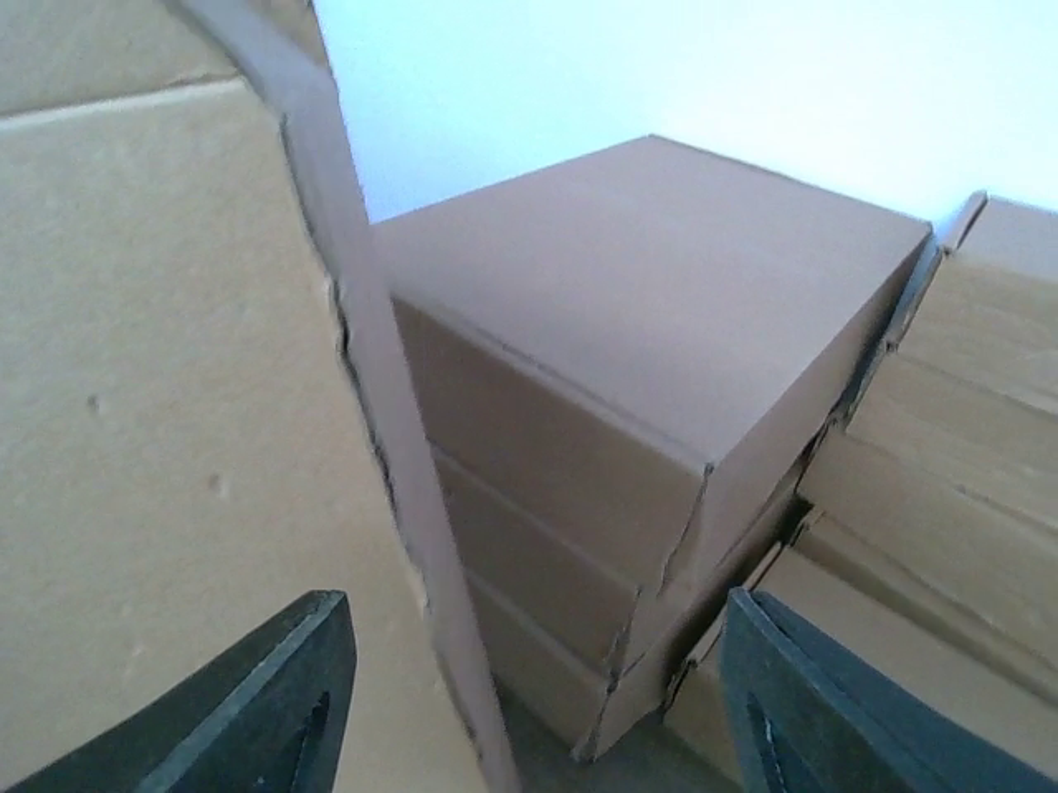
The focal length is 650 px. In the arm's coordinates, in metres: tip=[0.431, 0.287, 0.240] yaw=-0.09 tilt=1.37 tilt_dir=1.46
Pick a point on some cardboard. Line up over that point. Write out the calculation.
Cardboard: at (567, 356)
Where the gripper would land: (517, 750)
Offset right in the image ≈ 0.014 m
Offset up in the image ≈ 0.127 m
Image right, in the arm's axes = (cos(yaw), sin(yaw)) = (cos(-0.09), sin(-0.09)) = (0.996, -0.090)
Image up, in the arm's axes = (-sin(yaw), cos(yaw)) = (0.090, 0.996)
Move = offset right * image right + offset up * image up = 0.014 * (0.996, -0.090) + 0.127 * (0.090, 0.996) = (0.025, 0.125) m
Target = tip + move = (0.431, 0.287) + (0.025, 0.125) = (0.456, 0.412) m
Length of the move = sqrt(0.025^2 + 0.125^2) = 0.127 m
Lined up before the move (within 0.02 m)? 0.127 >= 0.02, so no
